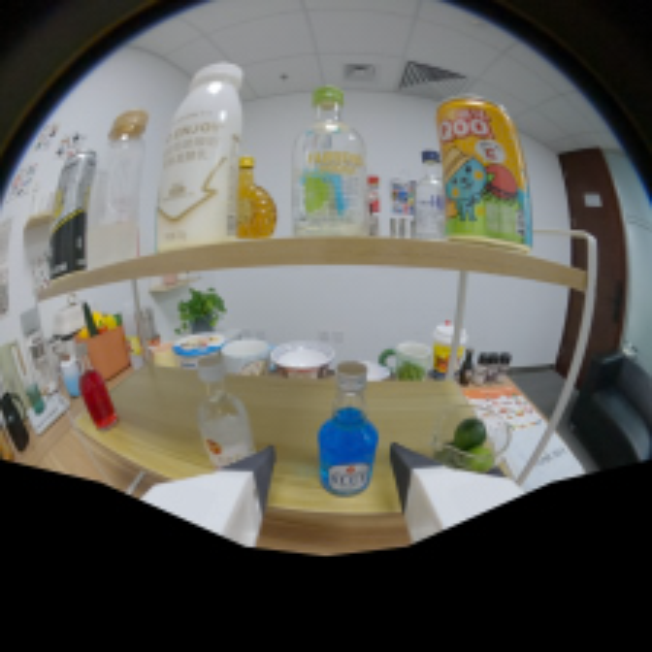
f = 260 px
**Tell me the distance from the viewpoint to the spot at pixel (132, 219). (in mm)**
About 141 mm

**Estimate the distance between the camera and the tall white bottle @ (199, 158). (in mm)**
About 101 mm

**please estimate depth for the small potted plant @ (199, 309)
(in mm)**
About 1313 mm

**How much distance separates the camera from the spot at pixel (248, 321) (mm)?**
About 2096 mm

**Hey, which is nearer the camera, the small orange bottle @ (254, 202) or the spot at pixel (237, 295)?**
The small orange bottle @ (254, 202)

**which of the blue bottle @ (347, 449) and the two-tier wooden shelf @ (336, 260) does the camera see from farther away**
The blue bottle

